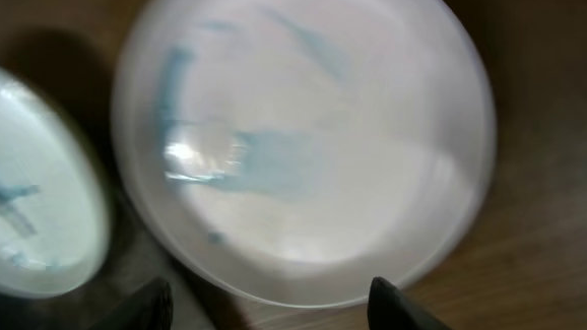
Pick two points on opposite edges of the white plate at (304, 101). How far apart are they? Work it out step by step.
Physical size ≈ 21.6 cm
Edges: (116, 148), (493, 148)
Apparent size = 493 - 116 = 377 px
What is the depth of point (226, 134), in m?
0.188
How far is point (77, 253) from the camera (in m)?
0.243
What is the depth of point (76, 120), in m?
0.220
